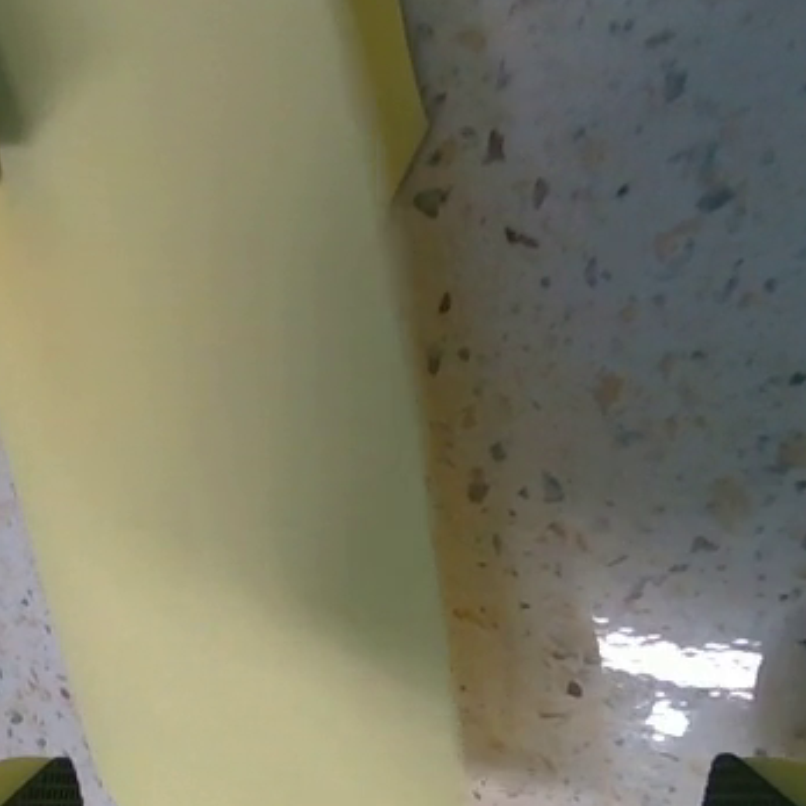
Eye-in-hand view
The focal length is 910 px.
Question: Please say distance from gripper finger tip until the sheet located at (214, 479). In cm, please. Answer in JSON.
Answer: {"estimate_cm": 5.4}

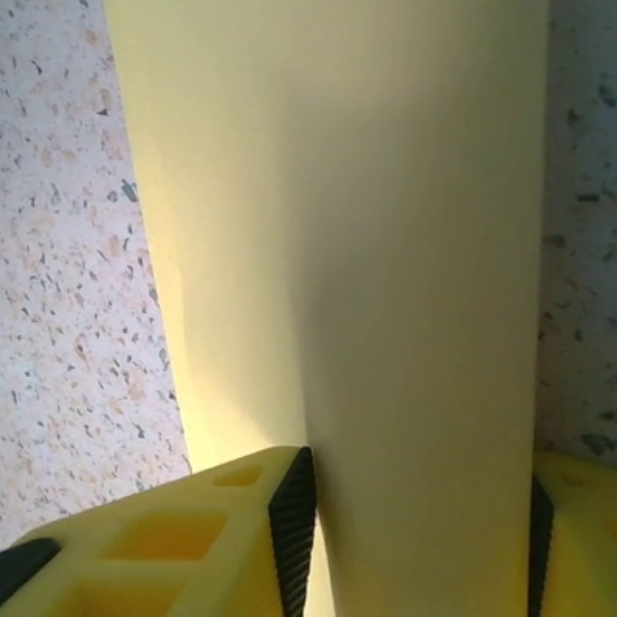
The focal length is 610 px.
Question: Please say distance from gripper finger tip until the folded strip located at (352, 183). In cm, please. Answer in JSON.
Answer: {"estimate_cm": 4.6}

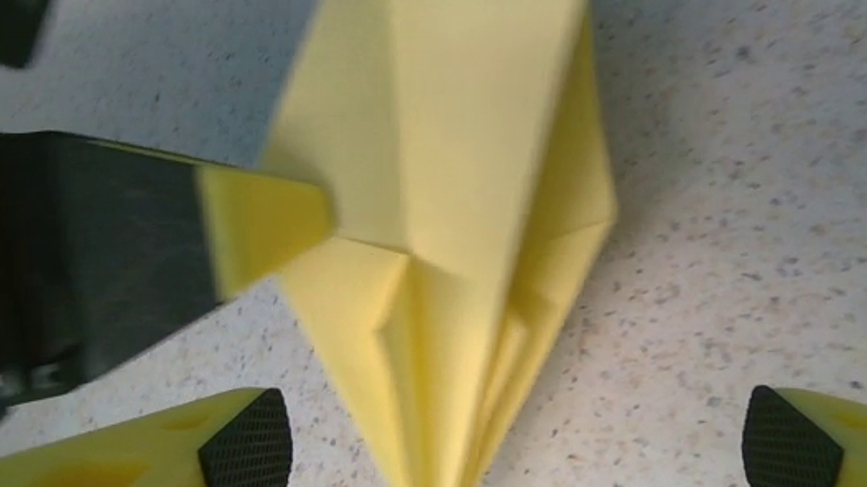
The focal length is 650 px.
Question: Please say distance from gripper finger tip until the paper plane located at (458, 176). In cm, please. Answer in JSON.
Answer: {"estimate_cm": 9.3}

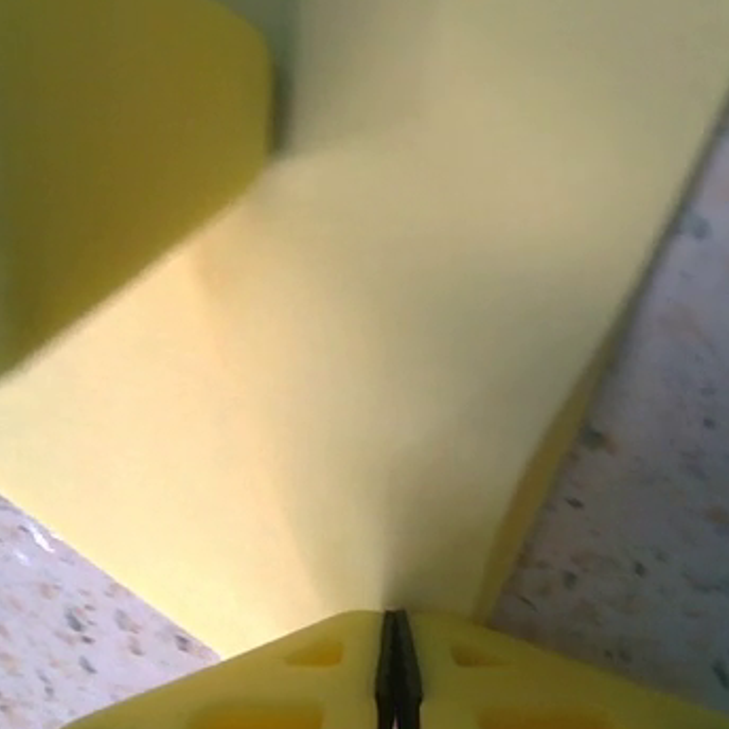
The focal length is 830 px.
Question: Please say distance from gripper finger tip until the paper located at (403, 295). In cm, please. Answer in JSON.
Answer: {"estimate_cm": 4.1}

